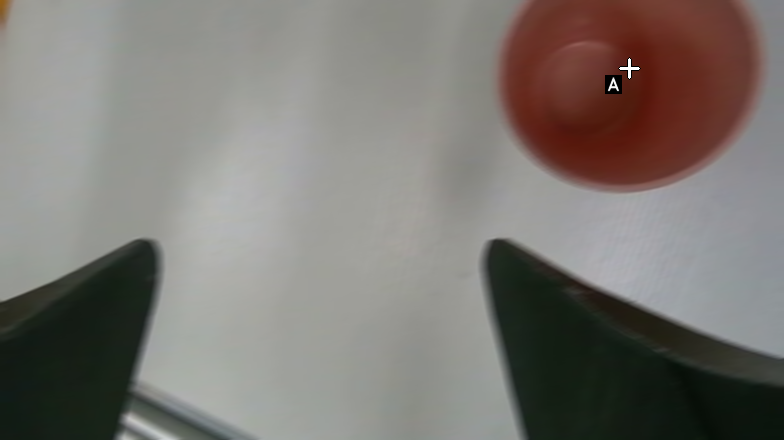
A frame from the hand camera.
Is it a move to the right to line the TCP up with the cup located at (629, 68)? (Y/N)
Y
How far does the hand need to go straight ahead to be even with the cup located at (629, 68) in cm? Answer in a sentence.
Moving straight along its axis, the tool tip reaches the level of the cup located at (629, 68) after 15.9 cm.
